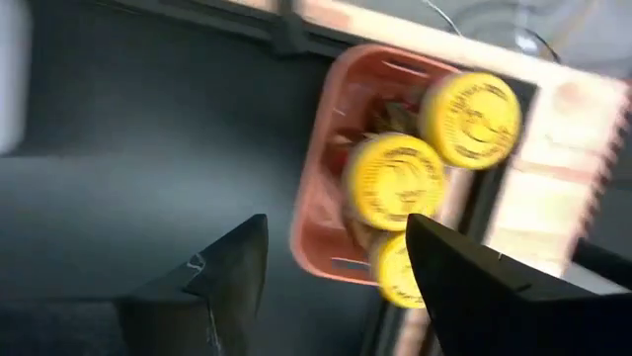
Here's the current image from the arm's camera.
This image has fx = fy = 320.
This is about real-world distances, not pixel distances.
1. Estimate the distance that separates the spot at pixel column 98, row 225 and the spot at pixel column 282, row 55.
Approximately 197 millimetres.
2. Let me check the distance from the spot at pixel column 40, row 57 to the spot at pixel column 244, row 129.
Approximately 149 millimetres.
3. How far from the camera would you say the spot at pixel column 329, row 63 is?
Approximately 250 millimetres.
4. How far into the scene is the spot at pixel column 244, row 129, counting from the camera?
Approximately 254 millimetres.
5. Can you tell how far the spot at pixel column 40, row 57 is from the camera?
Approximately 225 millimetres.
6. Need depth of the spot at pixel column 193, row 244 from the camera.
Approximately 267 millimetres.
